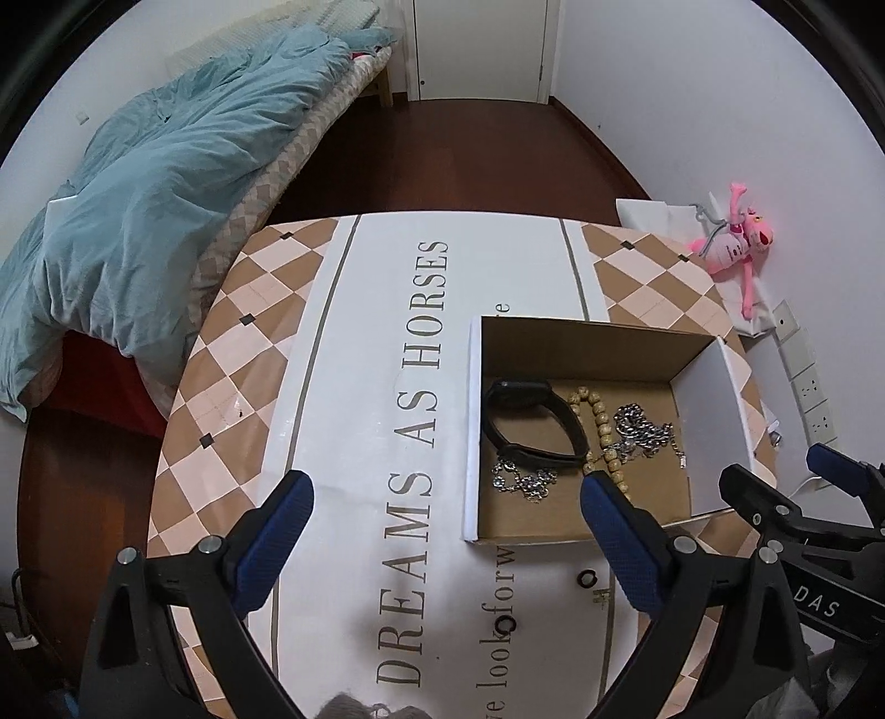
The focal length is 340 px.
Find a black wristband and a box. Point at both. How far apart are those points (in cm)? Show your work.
Black wristband: pixel (505, 392), depth: about 21.2 cm
Box: pixel (677, 375), depth: about 22.8 cm
Difference in the image plane: about 15.1 cm
Depth difference = 22.8 - 21.2 = 1.6 cm
Distance = sqrt(difference in the image plane^2 + depth difference^2) = sqrt(15.1^2 + 1.6^2) = 15.2 cm
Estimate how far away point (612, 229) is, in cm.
33.5
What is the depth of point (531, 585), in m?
0.18
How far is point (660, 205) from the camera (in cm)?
72.7
